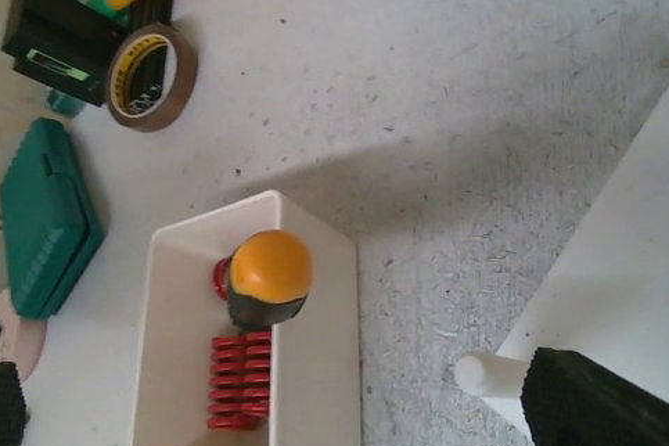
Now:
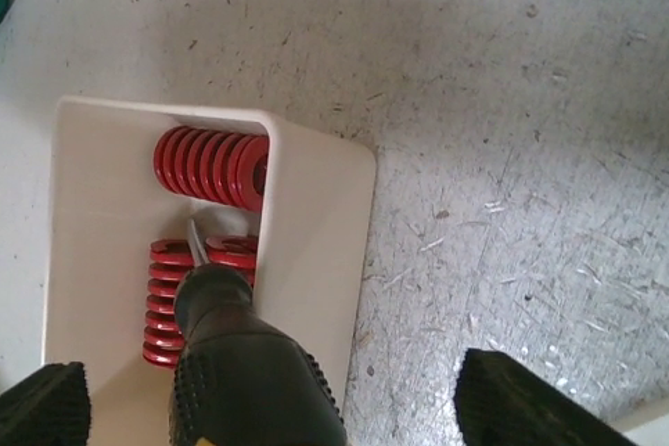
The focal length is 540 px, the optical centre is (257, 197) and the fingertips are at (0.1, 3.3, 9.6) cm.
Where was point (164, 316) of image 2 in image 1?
[224, 386]
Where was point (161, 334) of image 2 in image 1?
[223, 400]
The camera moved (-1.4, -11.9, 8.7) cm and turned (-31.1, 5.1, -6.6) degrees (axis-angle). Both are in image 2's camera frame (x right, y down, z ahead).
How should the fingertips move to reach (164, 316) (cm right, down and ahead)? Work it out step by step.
Same point in image 1: (224, 386)
Lens distortion: small
With the camera's turn undone = (224, 386) rotated by (31.1, -5.1, 6.6) degrees = (172, 77)
Disparity in y = 77 - 316 = -239 px
Pixels from centre = 77 - 197 = -120 px
Depth = (focal length * move down - pixels from centre * move ahead) / disparity = (540 * (-11.9) - (-120) * 8.7) / (-239) = (-6426 - (-1044)) / (-239) = -5382 / (-239) = 22.5 cm
Right of the camera = (x - centre x) * depth / focal length = (164 - 257) * 22.5 / 540 = -3.9 cm
Down from the camera = (y - centre y) * depth / focal length = (316 - 197) * 22.5 / 540 = 5.0 cm
From the fingertips = (right, down, depth) - fingertips = (-3.9, 5.0, 22.5) - (0.1, 3.3, 9.6) = (-4.0, 1.7, 12.9) cm
If I closed now, would that point be between the fingertips? no
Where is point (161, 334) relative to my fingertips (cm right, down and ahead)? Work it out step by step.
Same point in image 1: (223, 400)
Lens distortion: small
With the camera's turn undone = (223, 400) rotated by (31.1, -5.1, 6.6) degrees = (170, 90)
Disparity in y = 90 - 334 = -244 px
Pixels from centre = 90 - 197 = -107 px
Depth = (focal length * move down - pixels from centre * move ahead) / disparity = (540 * (-11.9) - (-107) * 8.7) / (-244) = (-6426 - (-930.9)) / (-244) = -5495.1 / (-244) = 22.5 cm
Right of the camera = (x - centre x) * depth / focal length = (161 - 257) * 22.5 / 540 = -4.0 cm
Down from the camera = (y - centre y) * depth / focal length = (334 - 197) * 22.5 / 540 = 5.7 cm
From the fingertips = (right, down, depth) - fingertips = (-4.0, 5.7, 22.5) - (0.1, 3.3, 9.6) = (-4.1, 2.4, 12.9) cm
If I closed now, would that point be between the fingertips? no
